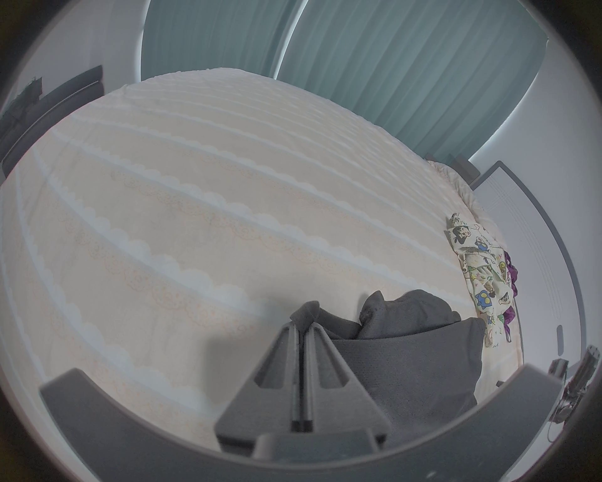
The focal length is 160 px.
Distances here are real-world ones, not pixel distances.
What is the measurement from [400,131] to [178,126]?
1511mm

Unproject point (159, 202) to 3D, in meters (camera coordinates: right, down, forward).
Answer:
(-0.134, -0.037, 0.123)

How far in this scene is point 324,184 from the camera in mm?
224

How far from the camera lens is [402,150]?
0.658 metres

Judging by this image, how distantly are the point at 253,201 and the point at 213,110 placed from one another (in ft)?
0.900

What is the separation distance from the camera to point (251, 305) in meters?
0.112

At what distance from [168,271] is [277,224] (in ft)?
0.341

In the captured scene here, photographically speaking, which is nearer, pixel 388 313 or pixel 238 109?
pixel 388 313

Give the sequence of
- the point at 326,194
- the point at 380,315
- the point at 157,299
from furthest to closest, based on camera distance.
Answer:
the point at 326,194
the point at 380,315
the point at 157,299

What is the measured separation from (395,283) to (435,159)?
1686 mm

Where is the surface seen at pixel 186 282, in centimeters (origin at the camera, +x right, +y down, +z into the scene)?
(-8.3, 3.0, 10.2)

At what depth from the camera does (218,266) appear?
11.7 cm

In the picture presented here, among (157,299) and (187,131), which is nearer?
(157,299)

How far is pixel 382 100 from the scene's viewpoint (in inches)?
35.16

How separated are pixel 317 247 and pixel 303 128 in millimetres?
307

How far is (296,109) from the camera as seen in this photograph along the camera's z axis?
40.0cm

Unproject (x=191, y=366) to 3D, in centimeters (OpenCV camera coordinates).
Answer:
(-6.9, 8.0, 7.5)

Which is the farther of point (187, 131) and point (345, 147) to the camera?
point (345, 147)

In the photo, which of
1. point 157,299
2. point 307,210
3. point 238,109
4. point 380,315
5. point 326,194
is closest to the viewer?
point 157,299

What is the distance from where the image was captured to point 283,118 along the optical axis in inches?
12.72

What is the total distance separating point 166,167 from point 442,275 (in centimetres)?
44.1

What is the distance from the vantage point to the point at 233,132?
22.3 cm

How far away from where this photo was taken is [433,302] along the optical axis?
0.160m
